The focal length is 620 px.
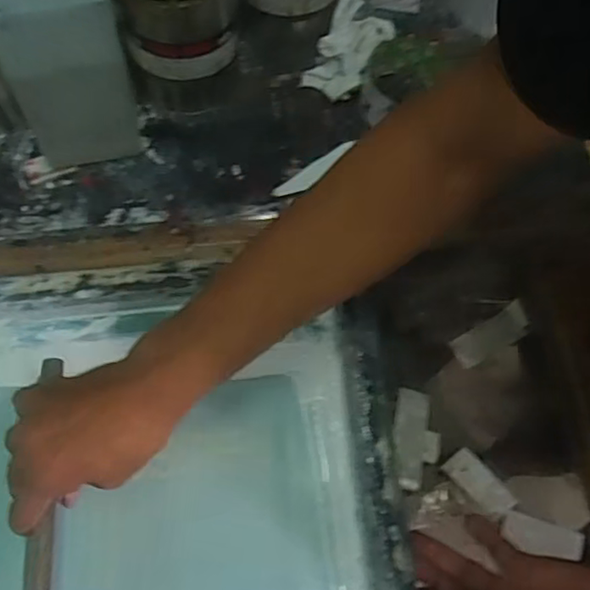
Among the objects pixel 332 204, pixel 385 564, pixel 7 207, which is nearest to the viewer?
pixel 332 204

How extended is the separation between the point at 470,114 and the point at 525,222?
29.7 centimetres

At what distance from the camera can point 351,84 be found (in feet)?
1.986

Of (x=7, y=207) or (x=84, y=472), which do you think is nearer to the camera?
(x=84, y=472)

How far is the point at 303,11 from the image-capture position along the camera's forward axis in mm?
591

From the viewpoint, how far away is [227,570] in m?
0.465

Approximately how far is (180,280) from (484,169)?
25.9 centimetres

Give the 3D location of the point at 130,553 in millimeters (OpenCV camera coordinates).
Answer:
(-125, 194, 459)

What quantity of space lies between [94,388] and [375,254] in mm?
192

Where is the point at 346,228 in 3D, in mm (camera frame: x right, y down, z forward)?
(29, -39, 360)

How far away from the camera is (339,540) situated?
0.477 meters

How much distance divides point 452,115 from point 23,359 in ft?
1.292

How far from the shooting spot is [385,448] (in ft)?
1.528

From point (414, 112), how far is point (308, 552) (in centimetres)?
32.8

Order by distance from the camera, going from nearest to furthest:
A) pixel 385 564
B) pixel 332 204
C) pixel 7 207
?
pixel 332 204, pixel 385 564, pixel 7 207

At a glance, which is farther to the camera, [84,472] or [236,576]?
[236,576]

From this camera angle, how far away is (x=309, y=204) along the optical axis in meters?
0.355

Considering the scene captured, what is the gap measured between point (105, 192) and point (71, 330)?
0.140m

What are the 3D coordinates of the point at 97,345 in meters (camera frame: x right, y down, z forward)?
(-0.171, 0.043, 0.521)

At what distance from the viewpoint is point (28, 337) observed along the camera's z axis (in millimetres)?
517

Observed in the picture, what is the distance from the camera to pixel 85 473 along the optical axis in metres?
0.363

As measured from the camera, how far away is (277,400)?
1.669 ft

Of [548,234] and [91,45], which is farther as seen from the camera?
[548,234]
